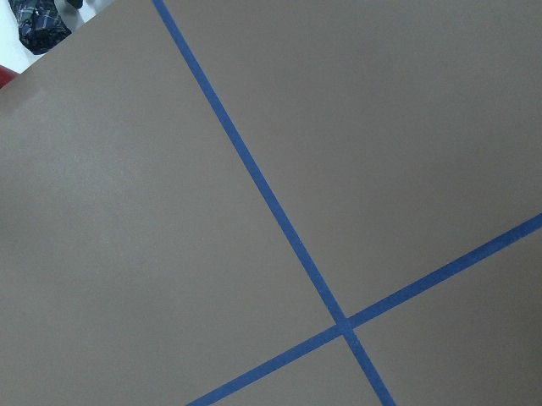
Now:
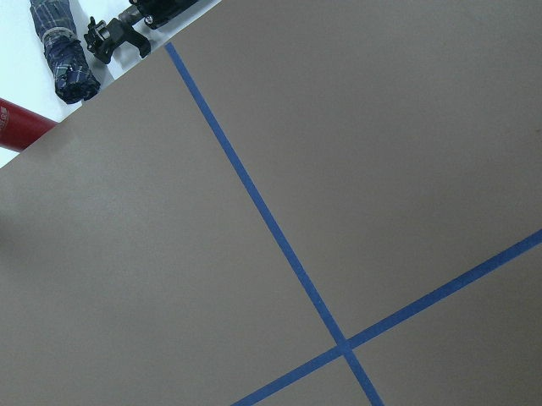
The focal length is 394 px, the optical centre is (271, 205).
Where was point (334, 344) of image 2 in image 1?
[333, 323]
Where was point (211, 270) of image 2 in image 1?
[196, 240]
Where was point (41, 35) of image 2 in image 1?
out of view
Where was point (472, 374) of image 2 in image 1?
[485, 356]
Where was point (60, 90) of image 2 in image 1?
[25, 38]
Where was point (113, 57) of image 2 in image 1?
[86, 2]
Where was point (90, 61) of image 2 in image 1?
[59, 5]
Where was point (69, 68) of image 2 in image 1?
[34, 11]
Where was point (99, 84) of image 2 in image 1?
[70, 32]
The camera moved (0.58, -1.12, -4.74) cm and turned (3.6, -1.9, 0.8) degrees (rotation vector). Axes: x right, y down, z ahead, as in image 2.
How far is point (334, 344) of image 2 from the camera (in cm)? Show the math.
In image 1: (333, 323)
Lens distortion: small
Without the rotation = (333, 323) rotated by (-3.6, 1.9, -0.8) degrees = (350, 350)
Shift in x = 350 - 334 = 16 px
Pixels from centre = 350 - 271 = 79 px
Depth = (focal length × move right - pixels from centre × move ahead) / shift = (394 × 0.58 - 79 × (-4.74)) / 16 = (228.52 - (-374.46)) / 16 = 602.98 / 16 = 37.7 cm
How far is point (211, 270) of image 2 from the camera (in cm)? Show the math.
In image 1: (196, 240)
Lens distortion: small
Without the rotation = (196, 240) rotated by (-3.6, 1.9, -0.8) degrees = (210, 266)
Shift in y = 266 - 270 = -4 px, too small to triangulate
Depth ≈ 42.4 cm
